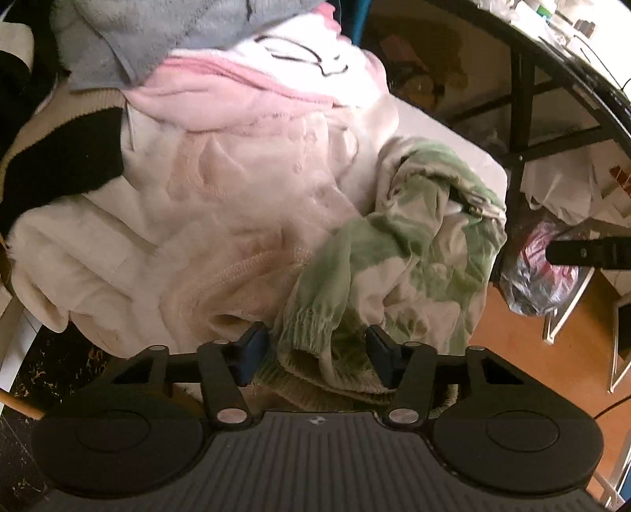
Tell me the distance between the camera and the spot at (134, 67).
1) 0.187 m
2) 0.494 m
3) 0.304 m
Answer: 1
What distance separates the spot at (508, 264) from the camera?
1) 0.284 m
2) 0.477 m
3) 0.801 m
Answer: 3
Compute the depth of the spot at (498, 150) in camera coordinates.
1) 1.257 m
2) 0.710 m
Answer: 2
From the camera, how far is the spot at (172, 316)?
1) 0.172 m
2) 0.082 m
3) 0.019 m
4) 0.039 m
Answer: 1
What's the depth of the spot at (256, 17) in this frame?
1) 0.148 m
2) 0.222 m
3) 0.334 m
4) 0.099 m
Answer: 2
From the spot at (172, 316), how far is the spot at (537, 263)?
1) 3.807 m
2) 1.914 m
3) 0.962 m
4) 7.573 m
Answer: 3
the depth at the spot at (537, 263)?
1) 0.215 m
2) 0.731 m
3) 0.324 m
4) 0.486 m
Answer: 2
